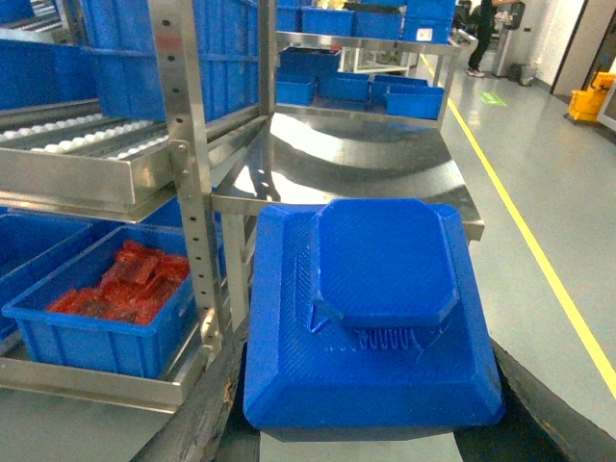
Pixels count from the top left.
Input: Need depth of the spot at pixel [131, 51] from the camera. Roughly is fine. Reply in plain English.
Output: 99cm.
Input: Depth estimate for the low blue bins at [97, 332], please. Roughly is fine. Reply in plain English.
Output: Somewhere near 85cm.
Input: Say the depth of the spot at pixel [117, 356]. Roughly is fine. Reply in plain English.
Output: Looks like 87cm.
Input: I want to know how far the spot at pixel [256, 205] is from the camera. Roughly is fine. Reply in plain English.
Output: Looks like 78cm.
